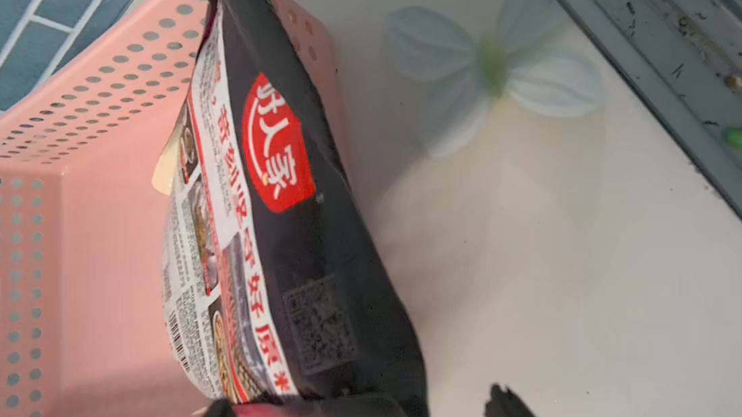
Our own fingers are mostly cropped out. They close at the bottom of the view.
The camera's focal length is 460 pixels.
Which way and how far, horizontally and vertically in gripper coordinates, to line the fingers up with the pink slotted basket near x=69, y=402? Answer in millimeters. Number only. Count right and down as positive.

[-237, 252]

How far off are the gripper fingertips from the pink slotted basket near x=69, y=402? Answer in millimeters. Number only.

393

